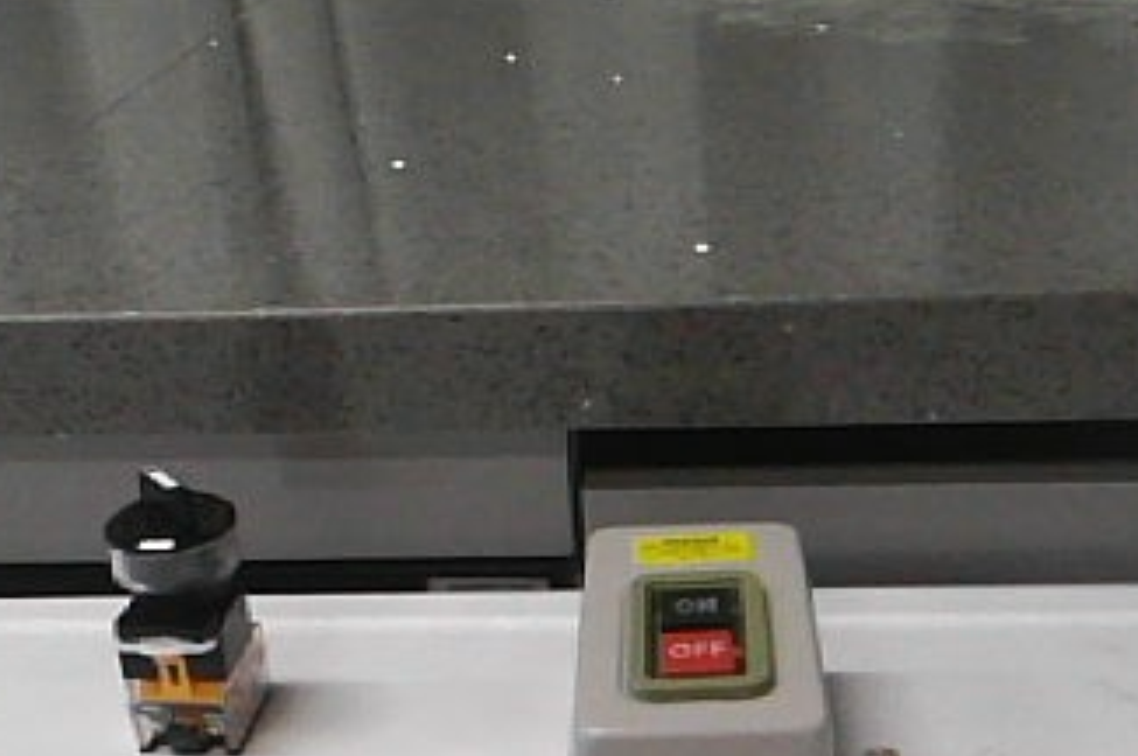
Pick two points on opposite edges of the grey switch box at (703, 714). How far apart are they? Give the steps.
Real span ~ 5.5 cm
Opposite edges: (576, 714), (828, 714)
Apparent span = 828 - 576 = 252 px
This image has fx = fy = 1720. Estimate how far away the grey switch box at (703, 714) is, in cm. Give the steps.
Depth = focal length * real span / apparent span = 1720 * 5.5 / 252 = 37.5 cm
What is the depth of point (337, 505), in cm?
53.9
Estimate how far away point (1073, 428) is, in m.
0.502
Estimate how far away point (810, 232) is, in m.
0.539
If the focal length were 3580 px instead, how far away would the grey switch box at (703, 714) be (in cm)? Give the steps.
Depth = focal length * real span / apparent span = 3580 * 5.5 / 252 = 78.1 cm
